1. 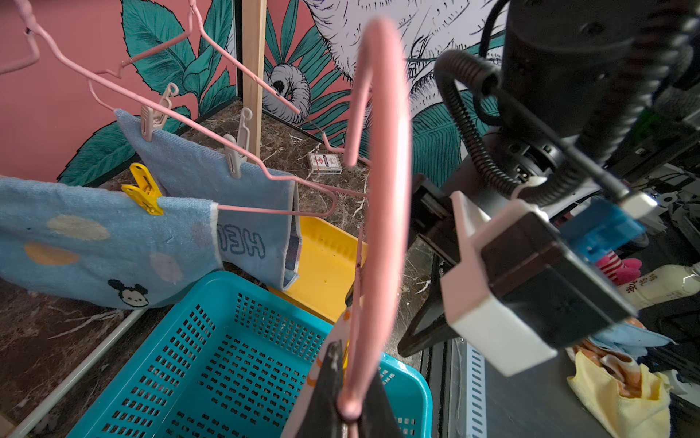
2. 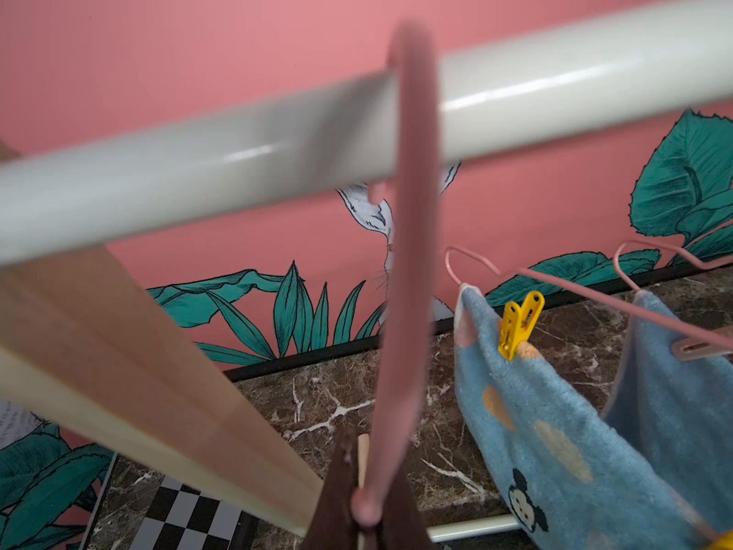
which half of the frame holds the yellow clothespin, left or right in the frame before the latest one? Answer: left
